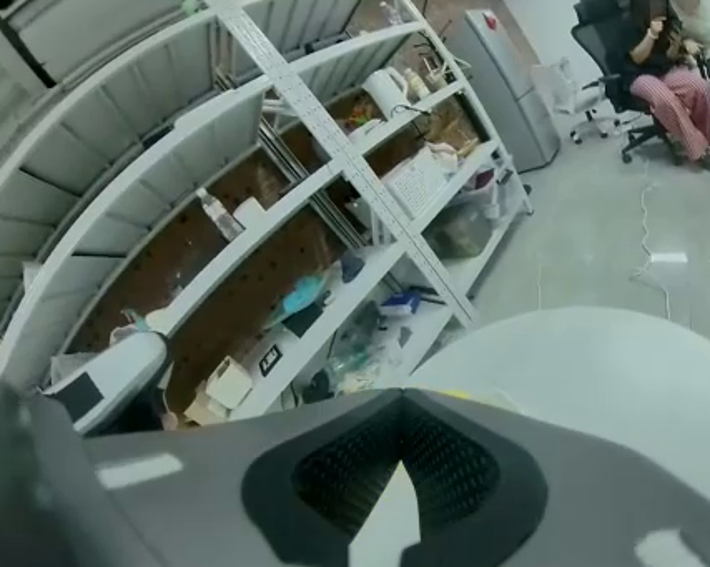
Prompt: How far away does the point at (x=551, y=157) sit from the point where this was shot?
Response: Roughly 165 cm.

Prompt: How far away does the point at (x=531, y=266) sit from the point where this was shot?
Response: Roughly 114 cm.

Prompt: How far away does the point at (x=413, y=320) sit from the point where this was shot?
Response: Roughly 125 cm.

Prompt: How far away does the point at (x=215, y=133) sit from the point where this was shot?
Response: Roughly 85 cm.

Prompt: How far away does the point at (x=579, y=358) sit from the point where this was shot?
Response: Roughly 20 cm.

